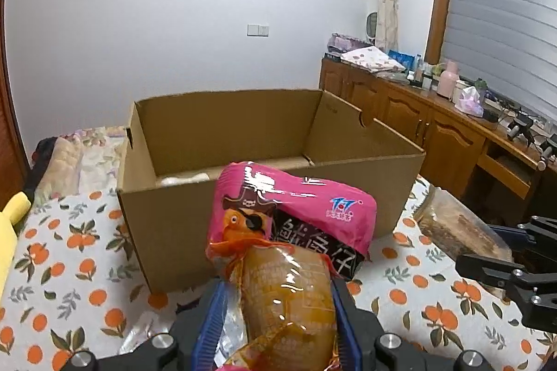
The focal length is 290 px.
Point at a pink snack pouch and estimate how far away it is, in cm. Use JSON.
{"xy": [261, 203], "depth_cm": 11.9}
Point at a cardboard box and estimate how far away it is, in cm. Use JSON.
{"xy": [302, 132], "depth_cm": 47.8}
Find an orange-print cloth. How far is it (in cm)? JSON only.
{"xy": [75, 289], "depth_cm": 23.7}
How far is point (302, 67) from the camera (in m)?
2.146
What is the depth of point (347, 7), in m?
1.889
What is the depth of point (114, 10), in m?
1.289
